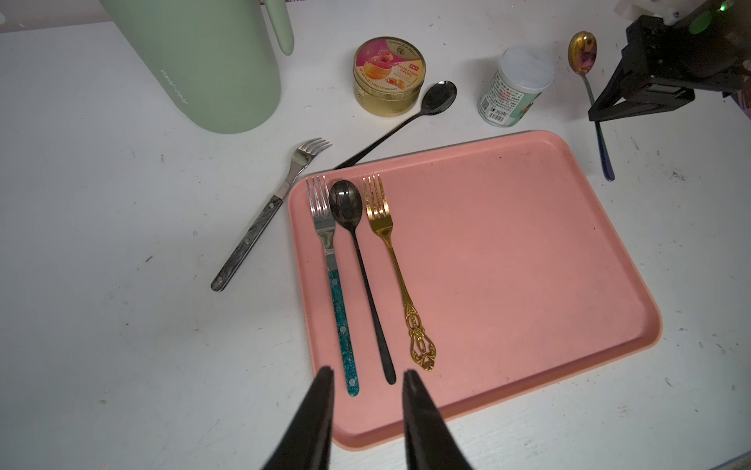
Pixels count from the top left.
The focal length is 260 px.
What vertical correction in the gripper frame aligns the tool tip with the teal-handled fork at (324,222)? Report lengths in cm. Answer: Shift 4.2 cm down.
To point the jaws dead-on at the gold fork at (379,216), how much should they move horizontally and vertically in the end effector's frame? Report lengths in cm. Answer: The alignment correction needed for the gold fork at (379,216) in the end effector's frame is 1.0 cm right and 4.1 cm down.
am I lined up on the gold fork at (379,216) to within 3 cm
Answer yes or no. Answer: No.
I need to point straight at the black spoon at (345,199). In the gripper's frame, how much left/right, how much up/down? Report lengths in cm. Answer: It's 2.9 cm left and 2.0 cm down.
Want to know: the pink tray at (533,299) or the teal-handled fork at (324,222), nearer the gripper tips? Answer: Looks like the teal-handled fork.
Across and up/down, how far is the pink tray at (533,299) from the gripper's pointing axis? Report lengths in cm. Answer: Move the gripper 18.4 cm right and 11.3 cm down.
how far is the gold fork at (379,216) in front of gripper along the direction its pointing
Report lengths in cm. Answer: 22.5 cm more.
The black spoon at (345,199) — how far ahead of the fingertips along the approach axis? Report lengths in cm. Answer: Around 22.3 cm to go.
